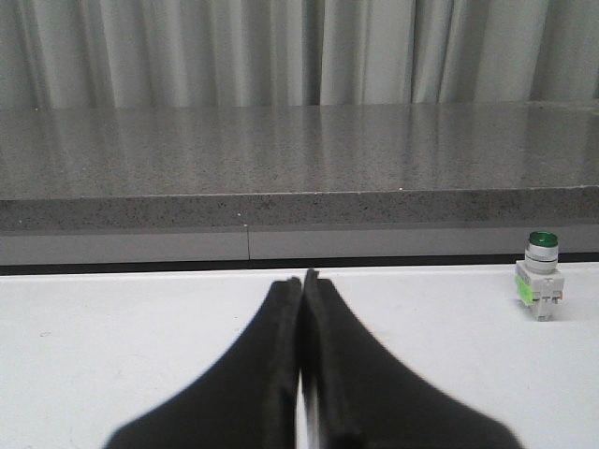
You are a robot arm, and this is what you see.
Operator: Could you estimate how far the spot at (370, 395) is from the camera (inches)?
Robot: 2.6
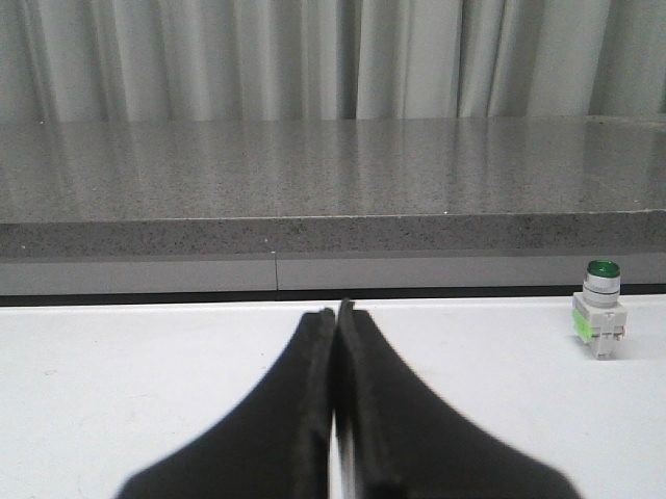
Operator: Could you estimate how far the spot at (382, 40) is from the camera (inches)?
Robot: 42.4
